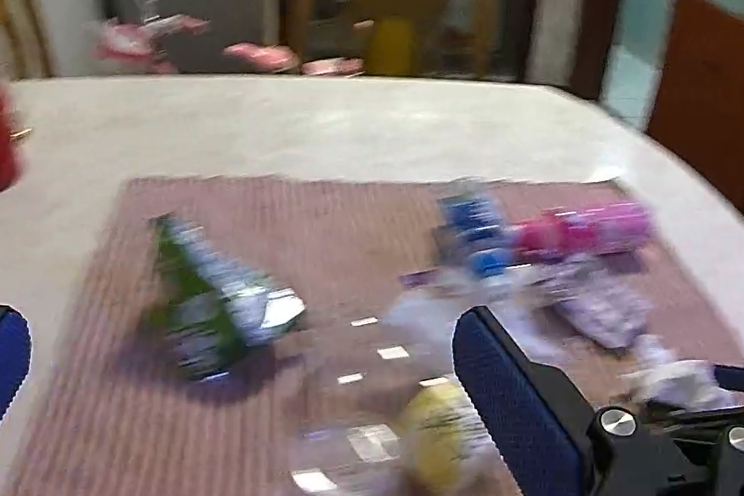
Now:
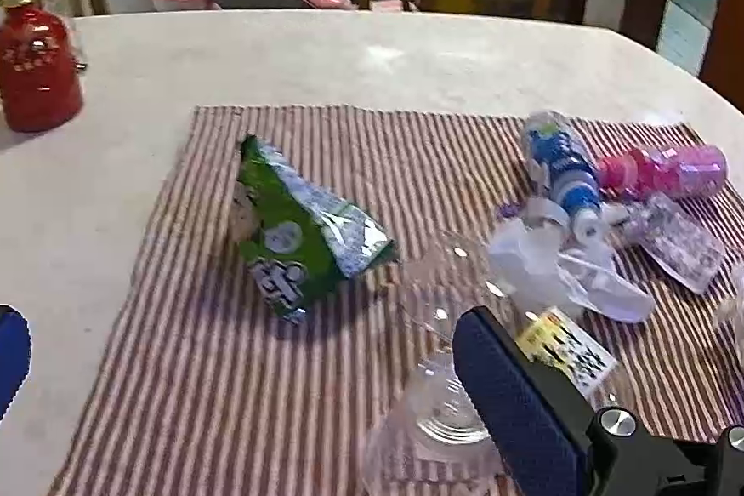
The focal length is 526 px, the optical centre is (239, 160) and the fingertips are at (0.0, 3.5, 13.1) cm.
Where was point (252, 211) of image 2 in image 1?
[167, 283]
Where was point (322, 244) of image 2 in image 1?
[230, 315]
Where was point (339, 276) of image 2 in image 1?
[248, 345]
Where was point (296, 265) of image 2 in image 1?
[209, 334]
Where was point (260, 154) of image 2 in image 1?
[178, 231]
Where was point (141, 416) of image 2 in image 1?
[71, 469]
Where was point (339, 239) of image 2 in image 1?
[250, 309]
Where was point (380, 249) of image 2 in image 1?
[290, 319]
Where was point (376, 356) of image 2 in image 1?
[284, 419]
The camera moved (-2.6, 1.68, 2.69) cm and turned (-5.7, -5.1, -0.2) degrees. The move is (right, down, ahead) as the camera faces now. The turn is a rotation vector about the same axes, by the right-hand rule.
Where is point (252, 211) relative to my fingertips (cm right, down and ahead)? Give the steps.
In image 1: (167, 283)
Lens distortion: small
Without the rotation = (167, 283) rotated by (5.7, 5.1, 0.2) degrees = (215, 228)
Disparity in x = 215 - 252 = -37 px
Pixels from centre = 215 - 239 = -24 px
Depth = (focal length * move right - pixels from centre * move ahead) / disparity = (526 * (-2.6) - (-24) * 2.69) / (-37) = (-1367.6 - (-64.56)) / (-37) = -1303.04 / (-37) = 35.2 cm
Right of the camera = (x - centre x) * depth / focal length = (252 - 239) * 35.2 / 526 = 0.9 cm
Down from the camera = (y - centre y) * depth / focal length = (211 - 160) * 35.2 / 526 = 3.4 cm
Offset = (right, down, depth) - fingertips = (0.9, 3.4, 35.2) - (0.0, 3.5, 13.1) = (0.9, -0.1, 22.1) cm
Would closing now pinch that exact spot? no
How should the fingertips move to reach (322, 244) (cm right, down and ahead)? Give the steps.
In image 1: (230, 315)
Lens distortion: small
Without the rotation = (230, 315) rotated by (5.7, 5.1, 0.2) degrees = (276, 260)
Disparity in x = 276 - 322 = -46 px
Pixels from centre = 276 - 239 = 37 px
Depth = (focal length * move right - pixels from centre * move ahead) / disparity = (526 * (-2.6) - 37 * 2.69) / (-46) = (-1367.6 - 99.53) / (-46) = -1467.13 / (-46) = 31.9 cm
Right of the camera ≈ 5.2 cm
Down from the camera ≈ 5.2 cm
Offset = (right, down, depth) - fingertips = (5.2, 5.2, 31.9) - (0.0, 3.5, 13.1) = (5.2, 1.7, 18.8) cm
Would closing now pinch that exact spot? no
